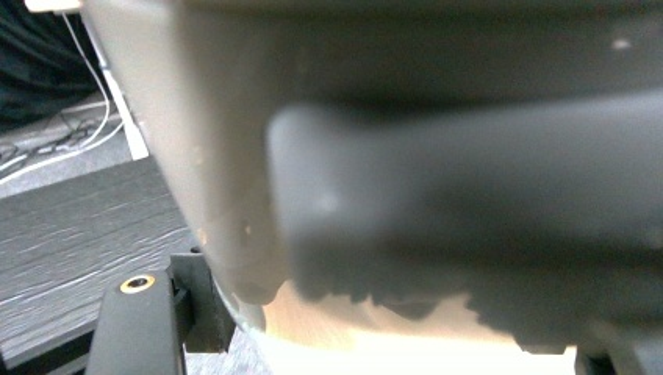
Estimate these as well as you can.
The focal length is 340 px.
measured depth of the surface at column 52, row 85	1.7 m
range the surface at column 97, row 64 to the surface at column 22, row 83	0.3 m
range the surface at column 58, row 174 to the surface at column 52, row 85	0.5 m
